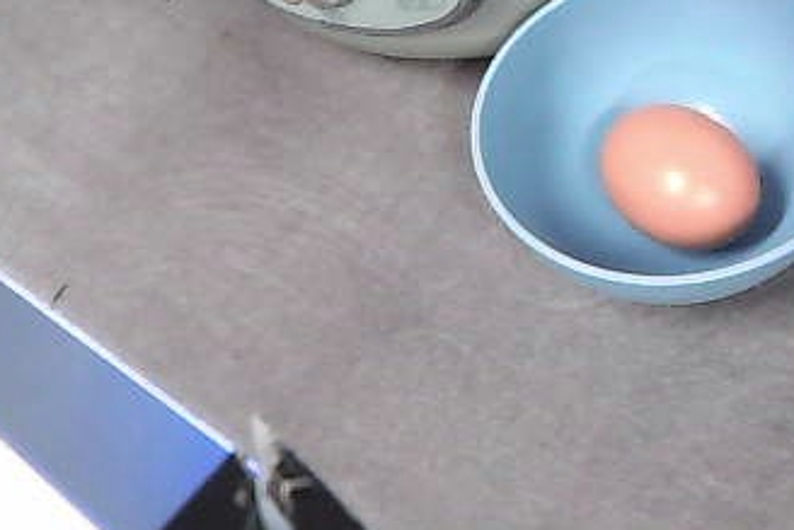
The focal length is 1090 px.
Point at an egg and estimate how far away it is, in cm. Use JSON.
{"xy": [676, 173], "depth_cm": 35.5}
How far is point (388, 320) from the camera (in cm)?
40.4
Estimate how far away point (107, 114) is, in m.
0.50
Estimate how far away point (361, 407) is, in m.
0.39
